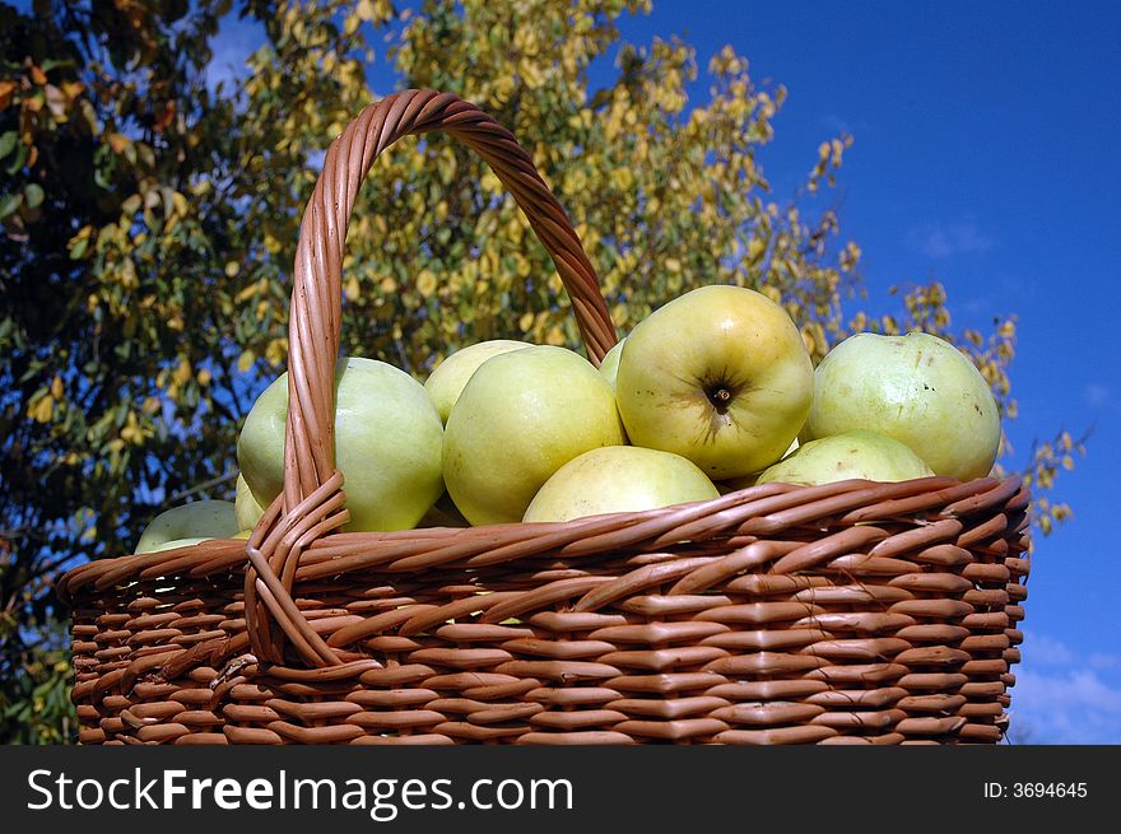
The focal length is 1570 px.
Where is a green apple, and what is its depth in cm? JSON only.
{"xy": [362, 446], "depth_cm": 65.2}
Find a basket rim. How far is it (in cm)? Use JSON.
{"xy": [567, 537], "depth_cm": 54.5}
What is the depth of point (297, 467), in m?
0.596
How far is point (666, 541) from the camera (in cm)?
54.4
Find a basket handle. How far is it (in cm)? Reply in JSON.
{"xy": [321, 340], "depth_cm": 61.1}
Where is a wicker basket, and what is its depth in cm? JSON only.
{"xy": [548, 595], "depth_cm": 55.1}
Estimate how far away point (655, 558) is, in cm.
54.8
